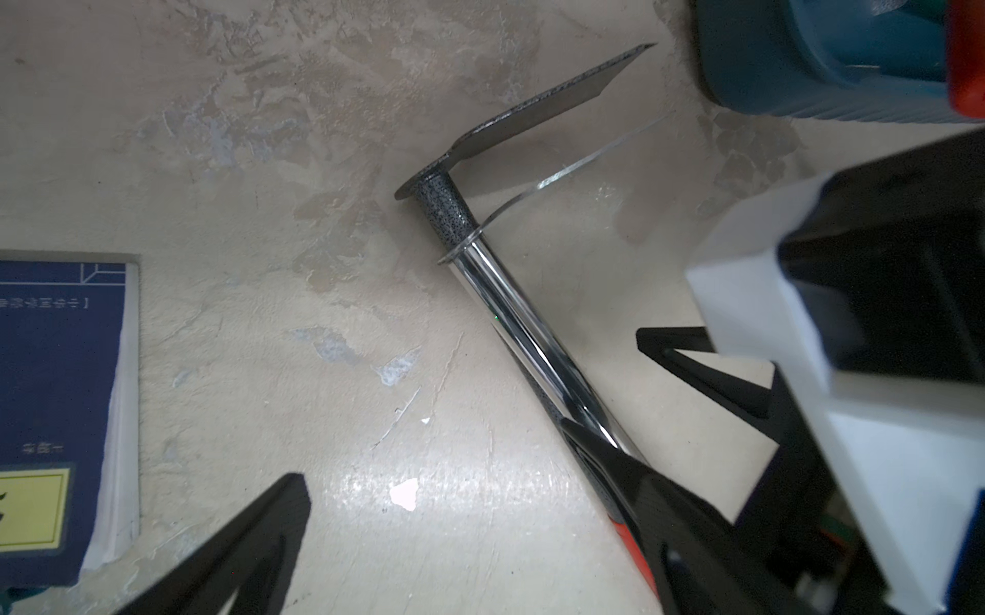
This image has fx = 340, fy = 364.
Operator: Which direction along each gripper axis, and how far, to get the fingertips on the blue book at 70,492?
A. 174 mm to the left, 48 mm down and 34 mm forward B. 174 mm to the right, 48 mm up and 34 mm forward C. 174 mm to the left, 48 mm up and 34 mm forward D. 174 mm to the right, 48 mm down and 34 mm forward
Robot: A. 174 mm to the left, 48 mm down and 34 mm forward
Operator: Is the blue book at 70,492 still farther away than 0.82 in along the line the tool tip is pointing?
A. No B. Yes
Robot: B. Yes
